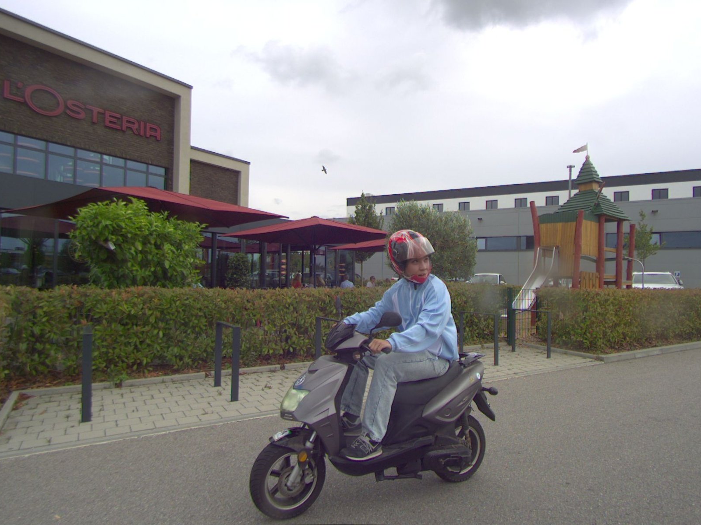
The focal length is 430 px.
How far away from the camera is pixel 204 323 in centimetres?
620

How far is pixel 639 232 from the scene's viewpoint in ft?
95.5

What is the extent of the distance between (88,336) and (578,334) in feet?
26.1

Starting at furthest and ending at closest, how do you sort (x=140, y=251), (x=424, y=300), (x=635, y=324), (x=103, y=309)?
(x=635, y=324), (x=140, y=251), (x=103, y=309), (x=424, y=300)

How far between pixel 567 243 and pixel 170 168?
1607cm

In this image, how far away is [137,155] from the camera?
18.0 metres

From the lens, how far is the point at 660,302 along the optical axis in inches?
360

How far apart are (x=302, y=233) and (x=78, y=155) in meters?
9.01

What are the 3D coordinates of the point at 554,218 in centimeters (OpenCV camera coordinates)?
(617, -127, 1323)

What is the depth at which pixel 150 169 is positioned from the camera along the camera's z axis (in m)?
18.5

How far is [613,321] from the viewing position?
839 cm

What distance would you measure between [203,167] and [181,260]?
15075 mm

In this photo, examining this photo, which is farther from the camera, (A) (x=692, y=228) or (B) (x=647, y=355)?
(A) (x=692, y=228)

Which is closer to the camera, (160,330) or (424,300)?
(424,300)

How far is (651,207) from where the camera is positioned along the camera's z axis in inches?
1233

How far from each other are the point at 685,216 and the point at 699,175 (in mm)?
31431

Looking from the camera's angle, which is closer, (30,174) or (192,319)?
(192,319)

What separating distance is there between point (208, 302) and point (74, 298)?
62.8 inches

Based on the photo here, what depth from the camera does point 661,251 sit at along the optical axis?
101ft

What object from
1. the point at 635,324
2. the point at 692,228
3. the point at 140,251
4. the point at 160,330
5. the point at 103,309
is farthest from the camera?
the point at 692,228

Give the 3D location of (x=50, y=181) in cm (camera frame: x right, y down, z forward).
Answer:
(-824, -213, 1166)

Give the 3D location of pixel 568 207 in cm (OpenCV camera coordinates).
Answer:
(649, -157, 1304)

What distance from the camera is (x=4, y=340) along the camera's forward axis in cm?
501
